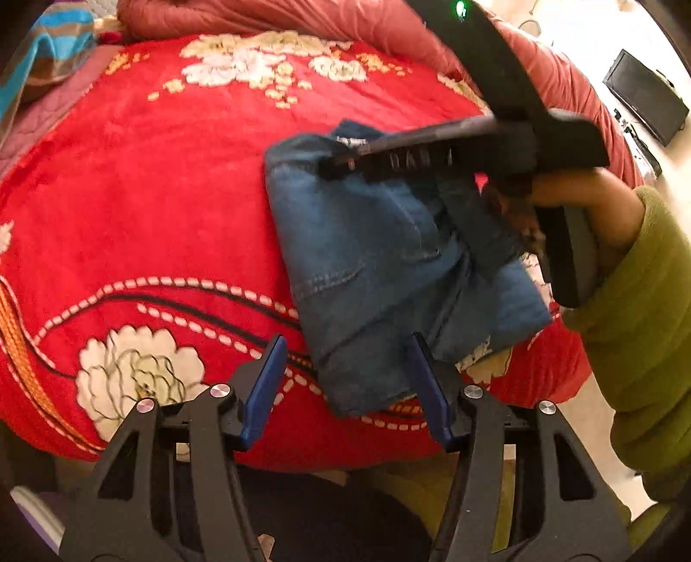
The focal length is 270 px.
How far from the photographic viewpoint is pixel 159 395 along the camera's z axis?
0.10 m

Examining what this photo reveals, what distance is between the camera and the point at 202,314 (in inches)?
5.05

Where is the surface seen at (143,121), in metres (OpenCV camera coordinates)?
(-0.223, -0.172, 0.193)

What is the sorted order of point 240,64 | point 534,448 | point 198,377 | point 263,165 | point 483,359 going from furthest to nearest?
point 240,64 > point 263,165 > point 483,359 > point 198,377 > point 534,448

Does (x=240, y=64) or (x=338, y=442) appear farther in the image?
(x=240, y=64)

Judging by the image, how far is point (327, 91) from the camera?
0.30m

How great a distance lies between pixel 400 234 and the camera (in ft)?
0.46

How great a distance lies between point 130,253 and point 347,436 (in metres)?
0.17

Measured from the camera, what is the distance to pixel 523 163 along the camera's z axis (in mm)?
83

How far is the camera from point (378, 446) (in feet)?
0.44

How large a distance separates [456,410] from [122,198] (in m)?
0.25

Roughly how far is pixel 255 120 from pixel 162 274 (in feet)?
0.60

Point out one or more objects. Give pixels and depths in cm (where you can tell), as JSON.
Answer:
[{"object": "green sleeve", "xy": [648, 311]}, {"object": "red blanket", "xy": [151, 194], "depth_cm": 15.6}]

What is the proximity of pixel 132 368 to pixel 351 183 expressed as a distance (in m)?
0.17

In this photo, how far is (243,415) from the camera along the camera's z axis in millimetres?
67

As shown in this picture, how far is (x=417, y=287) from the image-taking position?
0.13 metres

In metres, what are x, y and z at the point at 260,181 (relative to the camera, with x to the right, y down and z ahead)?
(-0.064, -0.072, 0.186)

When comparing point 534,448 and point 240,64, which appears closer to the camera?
point 534,448
